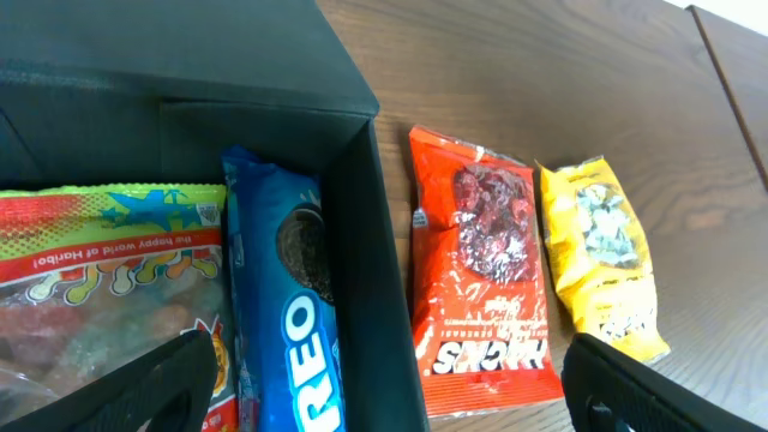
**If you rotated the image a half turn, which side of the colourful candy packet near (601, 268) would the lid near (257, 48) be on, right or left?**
Right

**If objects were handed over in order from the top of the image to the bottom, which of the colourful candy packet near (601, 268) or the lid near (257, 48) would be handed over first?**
The lid

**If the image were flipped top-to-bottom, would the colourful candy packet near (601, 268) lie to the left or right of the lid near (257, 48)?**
Right

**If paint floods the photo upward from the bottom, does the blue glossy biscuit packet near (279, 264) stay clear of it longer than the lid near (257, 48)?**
No

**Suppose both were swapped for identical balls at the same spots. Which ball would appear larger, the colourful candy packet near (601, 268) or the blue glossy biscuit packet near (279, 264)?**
The blue glossy biscuit packet

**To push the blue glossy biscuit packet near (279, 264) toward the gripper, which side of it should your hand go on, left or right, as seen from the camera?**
Left

